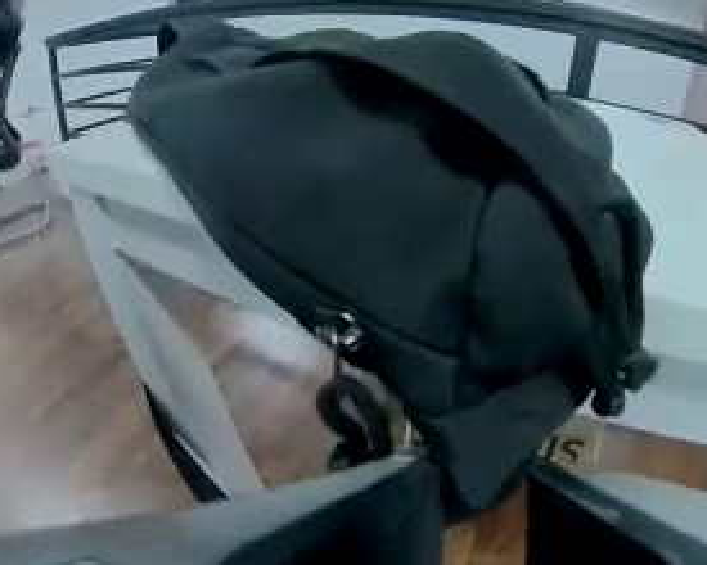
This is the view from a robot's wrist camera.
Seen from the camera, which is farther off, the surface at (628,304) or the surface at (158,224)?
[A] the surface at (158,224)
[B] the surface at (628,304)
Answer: A
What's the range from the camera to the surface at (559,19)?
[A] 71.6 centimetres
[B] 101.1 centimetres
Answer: A
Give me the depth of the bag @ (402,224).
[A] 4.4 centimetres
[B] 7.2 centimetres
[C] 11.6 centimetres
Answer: C
